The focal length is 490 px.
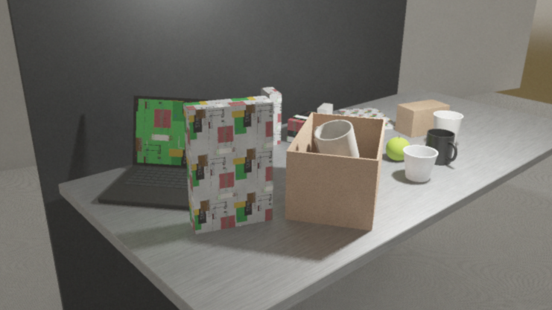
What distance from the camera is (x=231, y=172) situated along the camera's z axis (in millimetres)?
1059

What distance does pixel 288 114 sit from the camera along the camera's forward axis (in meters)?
1.966

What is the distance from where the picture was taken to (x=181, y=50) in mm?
1567

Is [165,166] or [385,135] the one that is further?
[385,135]

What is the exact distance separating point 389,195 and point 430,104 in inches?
22.86

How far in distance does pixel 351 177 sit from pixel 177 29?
0.796m

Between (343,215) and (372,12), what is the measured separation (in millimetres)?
1292

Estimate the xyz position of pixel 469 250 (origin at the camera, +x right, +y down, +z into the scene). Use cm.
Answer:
(101.2, 49.8, 256.9)

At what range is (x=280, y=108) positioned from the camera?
1555mm

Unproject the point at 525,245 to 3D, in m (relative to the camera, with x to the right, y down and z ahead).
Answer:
(1.329, 0.484, 2.613)

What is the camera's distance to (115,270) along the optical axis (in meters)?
1.646

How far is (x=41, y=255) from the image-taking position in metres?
2.497

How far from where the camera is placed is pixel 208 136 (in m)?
1.010

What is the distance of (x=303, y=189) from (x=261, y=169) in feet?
0.350

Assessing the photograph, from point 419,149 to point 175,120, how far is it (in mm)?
685

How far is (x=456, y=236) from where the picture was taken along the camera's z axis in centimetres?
269.2

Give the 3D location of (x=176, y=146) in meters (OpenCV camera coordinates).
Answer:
(-0.275, -0.023, 1.376)

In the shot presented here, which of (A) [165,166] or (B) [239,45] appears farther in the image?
(B) [239,45]

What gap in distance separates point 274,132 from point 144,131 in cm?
40.9

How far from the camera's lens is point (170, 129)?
137.3 centimetres
